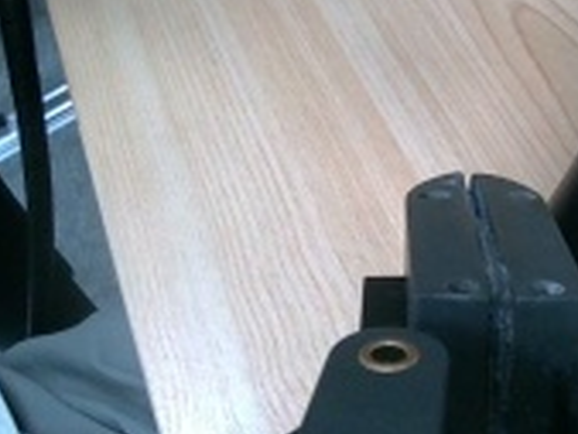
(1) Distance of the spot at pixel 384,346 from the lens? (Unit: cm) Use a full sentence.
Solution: From where the picture was taken, the spot at pixel 384,346 is about 7.3 centimeters away.
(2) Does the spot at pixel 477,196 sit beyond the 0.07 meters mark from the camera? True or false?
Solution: True
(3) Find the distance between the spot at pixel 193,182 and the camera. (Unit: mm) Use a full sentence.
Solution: From the viewpoint of this photo, the spot at pixel 193,182 is 207 millimeters away.
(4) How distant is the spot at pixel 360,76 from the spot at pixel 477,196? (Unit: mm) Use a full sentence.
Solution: distance from the spot at pixel 477,196 to the spot at pixel 360,76 is roughly 106 millimeters
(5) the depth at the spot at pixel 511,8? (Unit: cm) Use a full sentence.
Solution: The spot at pixel 511,8 has a depth from the camera of 19.1 centimeters.
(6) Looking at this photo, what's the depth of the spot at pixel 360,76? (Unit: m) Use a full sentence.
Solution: The spot at pixel 360,76 sits 0.201 meters from the camera.
